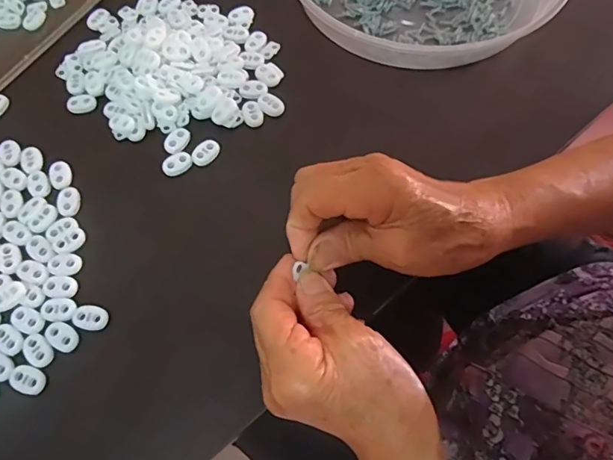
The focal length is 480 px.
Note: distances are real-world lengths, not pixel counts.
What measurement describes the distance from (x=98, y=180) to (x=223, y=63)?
135 millimetres

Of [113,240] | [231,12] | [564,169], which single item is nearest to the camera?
[564,169]

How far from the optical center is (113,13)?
0.409 metres

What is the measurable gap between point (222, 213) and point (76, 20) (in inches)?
9.20

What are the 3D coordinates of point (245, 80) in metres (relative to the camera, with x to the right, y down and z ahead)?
(-0.049, -0.118, 0.374)

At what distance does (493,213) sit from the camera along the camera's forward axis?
0.259 meters

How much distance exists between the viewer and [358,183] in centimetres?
24.6

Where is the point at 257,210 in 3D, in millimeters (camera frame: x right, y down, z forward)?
(-35, -14, 340)

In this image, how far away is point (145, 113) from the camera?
358 mm

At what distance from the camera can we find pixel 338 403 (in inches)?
8.70

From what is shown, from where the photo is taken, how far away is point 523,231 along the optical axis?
0.267 meters

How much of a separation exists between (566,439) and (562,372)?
0.128 ft

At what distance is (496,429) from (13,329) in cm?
31.7

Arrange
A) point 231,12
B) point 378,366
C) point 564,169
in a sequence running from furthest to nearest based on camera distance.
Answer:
1. point 231,12
2. point 564,169
3. point 378,366

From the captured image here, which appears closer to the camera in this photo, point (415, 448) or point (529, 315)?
point (415, 448)

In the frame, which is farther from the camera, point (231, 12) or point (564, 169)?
point (231, 12)

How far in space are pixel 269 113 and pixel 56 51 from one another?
196mm

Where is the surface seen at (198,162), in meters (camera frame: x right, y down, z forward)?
(-0.081, -0.050, 0.349)

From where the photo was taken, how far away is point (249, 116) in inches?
14.35

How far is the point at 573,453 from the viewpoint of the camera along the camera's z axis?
28.8cm

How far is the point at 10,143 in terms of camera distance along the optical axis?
13.73 inches

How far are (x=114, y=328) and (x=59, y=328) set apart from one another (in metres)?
0.036

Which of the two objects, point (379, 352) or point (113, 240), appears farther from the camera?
point (113, 240)
